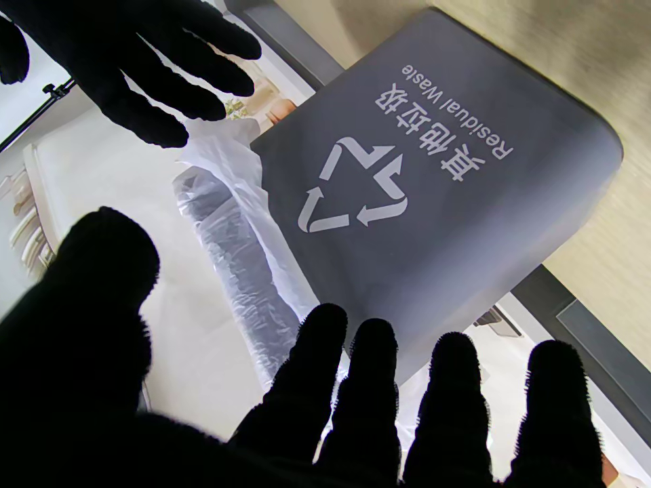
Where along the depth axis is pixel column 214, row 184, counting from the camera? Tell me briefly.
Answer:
Looks like 0.296 m.
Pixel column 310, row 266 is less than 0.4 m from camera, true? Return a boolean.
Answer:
true
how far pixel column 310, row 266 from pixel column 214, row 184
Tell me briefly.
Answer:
Around 0.115 m, point to point.
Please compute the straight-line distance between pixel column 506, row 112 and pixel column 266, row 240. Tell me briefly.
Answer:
Estimated: 0.174 m.
